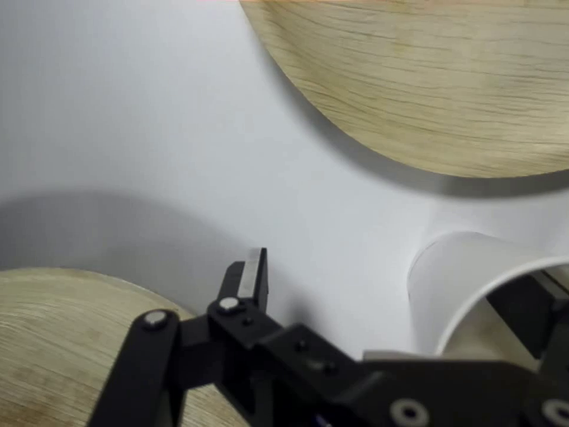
Query: Estimate how far from the lens point <8, 19> is. Give it in centimeters. Digits only.
Result: 20.1
Query: Find the depth of point <568, 249>. Give it in centimeters. Digits only.
Result: 19.8
Query: How long would a straight line from point <568, 249> to point <262, 239> be? Give it in centimeters. Digits only.
Result: 15.3
Query: distance from camera to point <557, 210>? Give it in centimeters. Digits only.
Result: 19.5
Query: How long would a straight line from point <196, 268> to point <17, 241> be? Give it in centimeters. Digits only.
Result: 9.8
